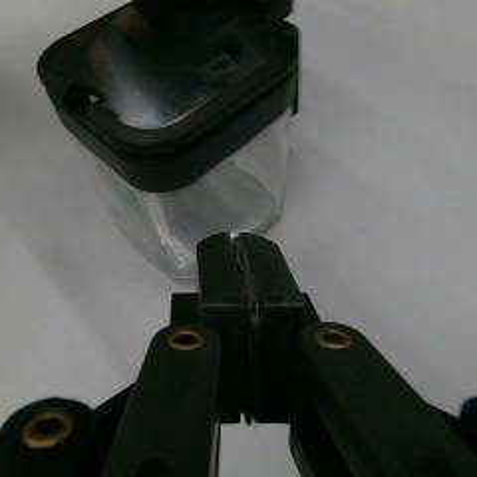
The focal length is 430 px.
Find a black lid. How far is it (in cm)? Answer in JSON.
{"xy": [171, 82], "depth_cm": 13.6}
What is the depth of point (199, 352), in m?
0.07
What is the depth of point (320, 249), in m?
0.20
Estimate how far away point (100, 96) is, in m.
0.14
